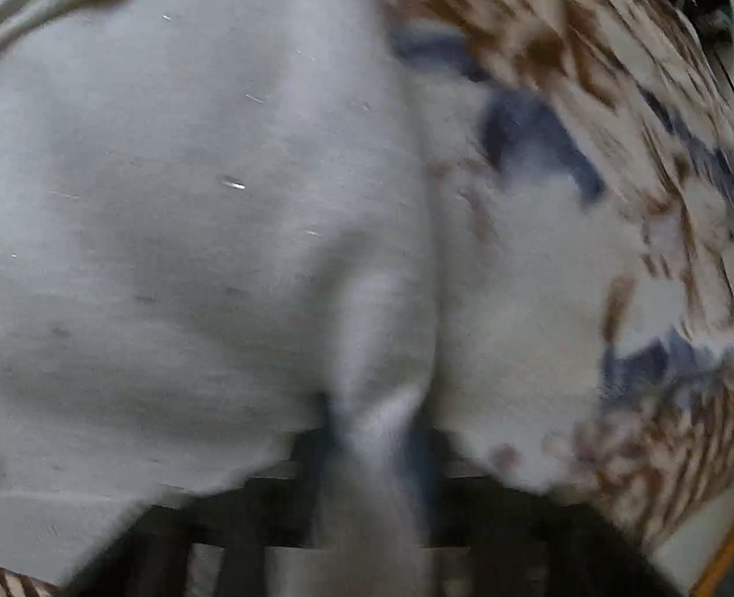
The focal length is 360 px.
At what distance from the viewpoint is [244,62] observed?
9.3cm

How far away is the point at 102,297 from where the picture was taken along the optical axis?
88 millimetres

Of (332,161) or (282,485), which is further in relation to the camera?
(332,161)

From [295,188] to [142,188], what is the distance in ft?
0.163

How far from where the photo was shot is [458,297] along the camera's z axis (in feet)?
0.345

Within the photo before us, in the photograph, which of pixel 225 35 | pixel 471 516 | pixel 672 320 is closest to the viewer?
pixel 471 516

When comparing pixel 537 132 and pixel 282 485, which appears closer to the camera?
pixel 282 485

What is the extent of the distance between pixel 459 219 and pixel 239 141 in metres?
0.072

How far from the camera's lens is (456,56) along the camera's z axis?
0.102 m

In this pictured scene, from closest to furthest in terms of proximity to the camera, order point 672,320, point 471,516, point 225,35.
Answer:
1. point 471,516
2. point 225,35
3. point 672,320

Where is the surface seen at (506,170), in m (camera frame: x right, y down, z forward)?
(0.046, -0.042, 0.104)

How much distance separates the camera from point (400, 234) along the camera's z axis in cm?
9.8

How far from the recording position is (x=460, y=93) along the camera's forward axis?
0.102m

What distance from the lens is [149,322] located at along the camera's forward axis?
92mm

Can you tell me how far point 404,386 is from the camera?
9.8 centimetres

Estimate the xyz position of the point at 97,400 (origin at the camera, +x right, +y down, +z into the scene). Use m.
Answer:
(-0.090, 0.033, 0.088)

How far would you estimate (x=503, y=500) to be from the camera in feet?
0.220

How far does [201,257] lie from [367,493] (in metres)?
0.086

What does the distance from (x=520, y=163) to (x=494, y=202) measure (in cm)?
1.9

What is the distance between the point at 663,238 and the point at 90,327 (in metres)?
0.227

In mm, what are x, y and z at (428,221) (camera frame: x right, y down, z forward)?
(18, -22, 101)

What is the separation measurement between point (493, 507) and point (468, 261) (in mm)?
70

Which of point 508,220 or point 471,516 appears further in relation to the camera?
point 508,220
